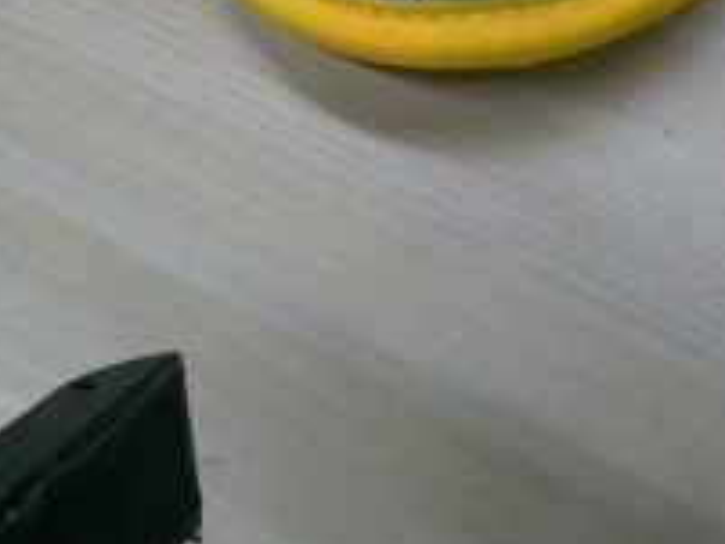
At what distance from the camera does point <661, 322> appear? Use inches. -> 5.1 in.
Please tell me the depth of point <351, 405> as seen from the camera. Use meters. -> 0.138 m.
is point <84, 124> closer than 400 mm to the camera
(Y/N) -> Y.
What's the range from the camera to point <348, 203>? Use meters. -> 0.146 m.
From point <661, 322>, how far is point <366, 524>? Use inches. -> 2.4 in.
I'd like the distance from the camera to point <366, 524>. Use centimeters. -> 13.3 cm.
